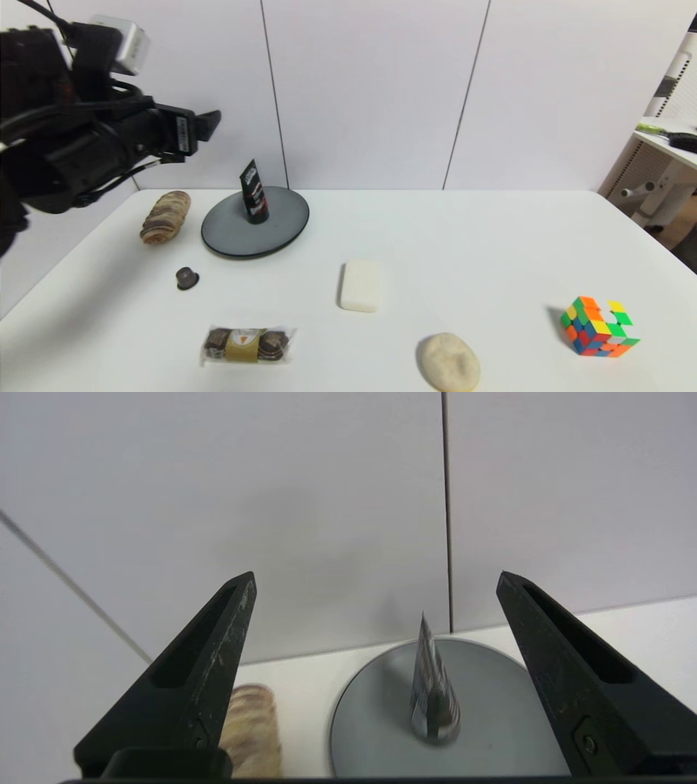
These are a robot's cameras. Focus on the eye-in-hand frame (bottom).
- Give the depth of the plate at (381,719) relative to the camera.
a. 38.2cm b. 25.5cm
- a.
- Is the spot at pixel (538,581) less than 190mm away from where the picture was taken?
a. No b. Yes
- a.
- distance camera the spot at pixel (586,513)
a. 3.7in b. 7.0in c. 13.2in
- c.
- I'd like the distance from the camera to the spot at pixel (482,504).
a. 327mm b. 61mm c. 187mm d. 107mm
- a.
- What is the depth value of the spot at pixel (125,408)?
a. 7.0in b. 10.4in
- b.
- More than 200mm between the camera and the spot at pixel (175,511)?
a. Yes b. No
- a.
